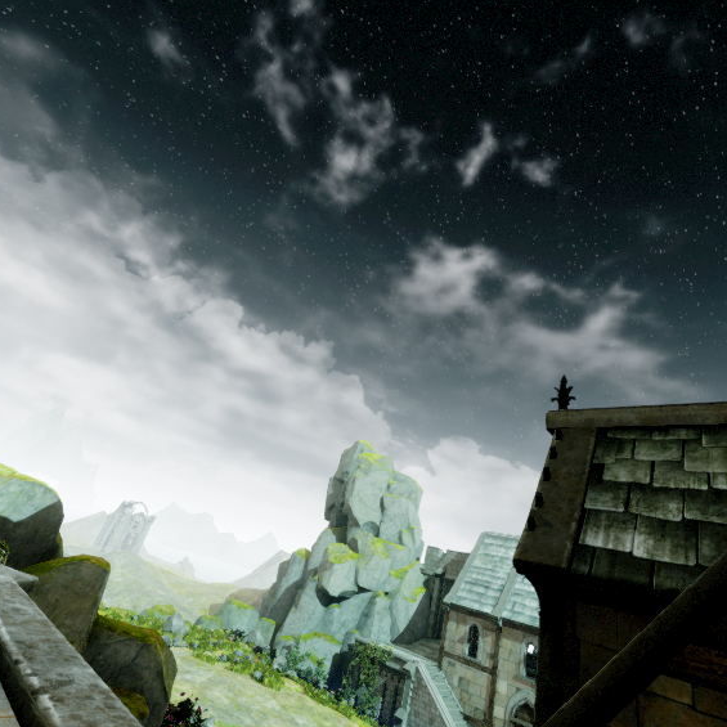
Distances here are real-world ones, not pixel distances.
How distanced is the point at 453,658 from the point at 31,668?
3122 cm

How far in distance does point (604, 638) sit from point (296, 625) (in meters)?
33.4

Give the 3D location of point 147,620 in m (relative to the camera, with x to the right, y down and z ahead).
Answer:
(-14.77, 17.79, 29.25)

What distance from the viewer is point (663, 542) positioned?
5372mm

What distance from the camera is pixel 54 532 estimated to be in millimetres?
13398

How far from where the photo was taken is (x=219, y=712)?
18301 millimetres

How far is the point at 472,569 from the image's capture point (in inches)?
1258

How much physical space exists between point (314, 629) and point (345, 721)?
9.99 metres

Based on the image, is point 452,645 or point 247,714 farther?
point 452,645

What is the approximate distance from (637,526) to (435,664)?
96.2 ft

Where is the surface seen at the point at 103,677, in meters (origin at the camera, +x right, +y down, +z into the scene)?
(-7.17, 8.75, 11.86)

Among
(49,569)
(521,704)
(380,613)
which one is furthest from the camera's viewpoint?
(380,613)

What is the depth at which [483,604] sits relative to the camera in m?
28.7

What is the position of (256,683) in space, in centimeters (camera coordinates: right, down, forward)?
(-580, 1778, 2329)

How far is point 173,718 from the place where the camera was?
1462 cm

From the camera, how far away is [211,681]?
21.4 m

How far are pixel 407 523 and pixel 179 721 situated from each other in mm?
26965

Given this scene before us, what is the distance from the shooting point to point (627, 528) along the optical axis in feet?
19.0

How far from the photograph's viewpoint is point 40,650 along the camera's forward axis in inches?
169

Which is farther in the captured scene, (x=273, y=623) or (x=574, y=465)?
(x=273, y=623)

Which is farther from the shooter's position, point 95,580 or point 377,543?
point 377,543

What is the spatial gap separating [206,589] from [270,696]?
55.9 metres

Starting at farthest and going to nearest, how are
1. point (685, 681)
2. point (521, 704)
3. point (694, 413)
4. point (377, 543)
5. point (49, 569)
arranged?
point (377, 543)
point (521, 704)
point (49, 569)
point (694, 413)
point (685, 681)
